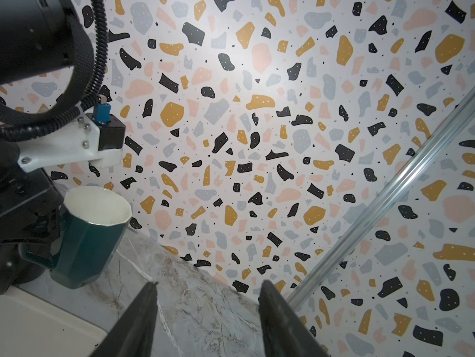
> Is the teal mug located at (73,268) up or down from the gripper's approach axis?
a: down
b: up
a: down
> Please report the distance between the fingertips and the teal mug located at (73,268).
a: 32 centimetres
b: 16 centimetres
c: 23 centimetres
c: 23 centimetres
